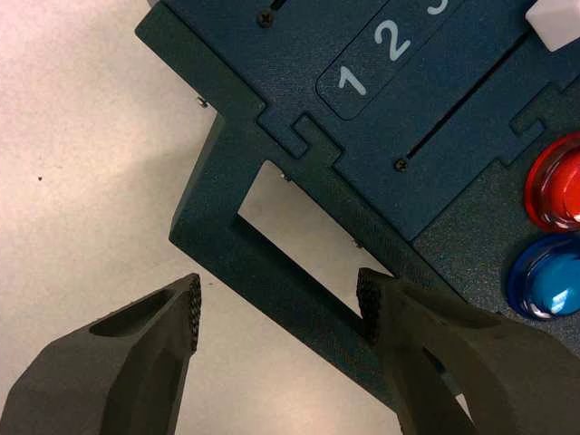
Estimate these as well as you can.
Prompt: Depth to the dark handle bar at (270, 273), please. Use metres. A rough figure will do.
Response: 0.12 metres.

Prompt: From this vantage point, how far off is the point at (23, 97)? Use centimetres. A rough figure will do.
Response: 16 centimetres.

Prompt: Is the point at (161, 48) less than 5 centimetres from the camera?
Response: No.

